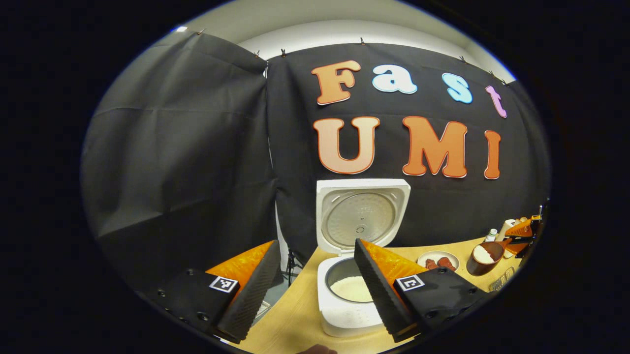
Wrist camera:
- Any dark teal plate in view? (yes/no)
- no
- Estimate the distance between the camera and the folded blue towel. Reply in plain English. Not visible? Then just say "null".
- null
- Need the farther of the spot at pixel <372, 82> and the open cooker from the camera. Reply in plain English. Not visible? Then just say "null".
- Looks like the spot at pixel <372, 82>.
